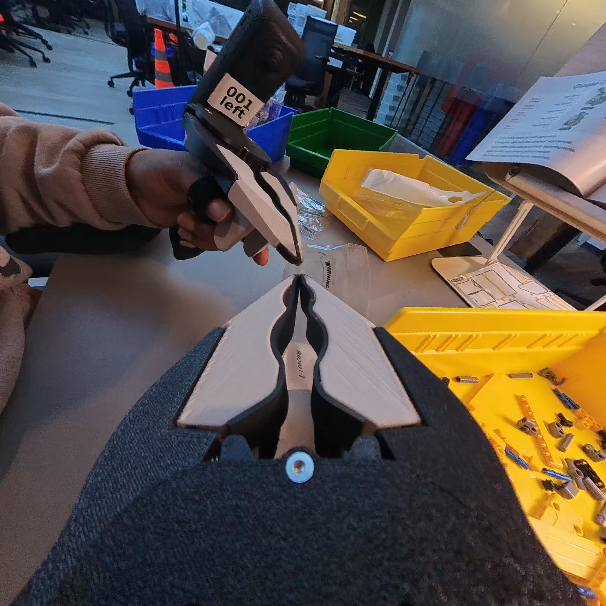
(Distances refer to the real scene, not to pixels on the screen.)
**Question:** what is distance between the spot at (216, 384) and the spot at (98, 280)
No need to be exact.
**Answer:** 29 cm.

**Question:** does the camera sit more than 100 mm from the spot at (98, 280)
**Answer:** Yes.

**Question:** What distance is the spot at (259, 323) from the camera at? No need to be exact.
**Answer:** 10 cm.

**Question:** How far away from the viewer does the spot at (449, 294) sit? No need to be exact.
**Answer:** 40 cm.

